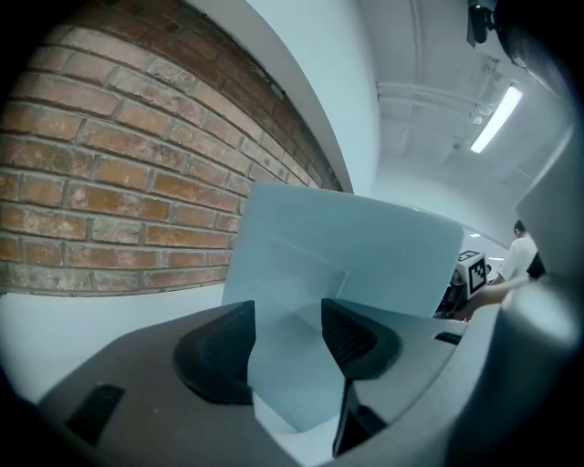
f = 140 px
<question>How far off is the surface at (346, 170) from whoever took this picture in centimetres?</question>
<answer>73.8 centimeters</answer>
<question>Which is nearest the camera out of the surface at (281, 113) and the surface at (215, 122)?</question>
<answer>The surface at (215, 122)</answer>
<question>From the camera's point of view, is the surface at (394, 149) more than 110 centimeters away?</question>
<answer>Yes</answer>
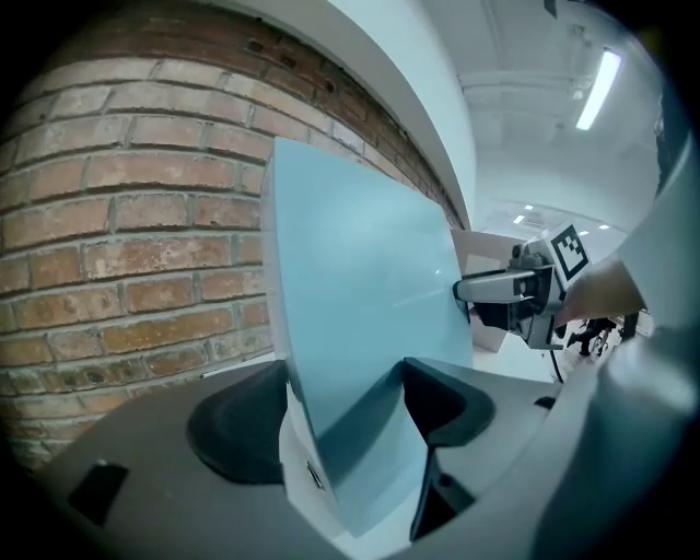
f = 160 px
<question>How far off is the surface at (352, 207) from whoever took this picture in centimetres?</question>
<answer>9.1 centimeters</answer>
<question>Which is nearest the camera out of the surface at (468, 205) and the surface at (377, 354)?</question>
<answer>The surface at (377, 354)</answer>
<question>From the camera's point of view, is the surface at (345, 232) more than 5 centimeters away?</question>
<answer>Yes</answer>
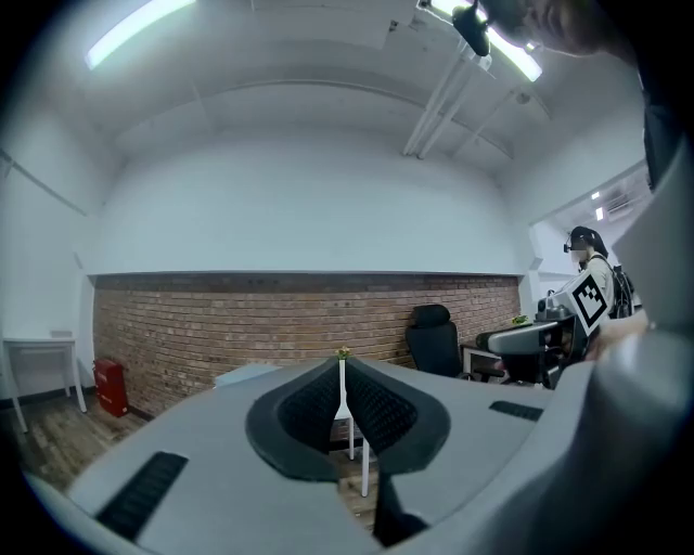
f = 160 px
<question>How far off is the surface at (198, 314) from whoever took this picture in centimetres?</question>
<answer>100.3 centimeters</answer>
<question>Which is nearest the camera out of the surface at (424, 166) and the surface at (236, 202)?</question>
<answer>The surface at (236, 202)</answer>
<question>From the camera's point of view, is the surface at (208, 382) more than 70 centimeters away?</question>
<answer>Yes</answer>
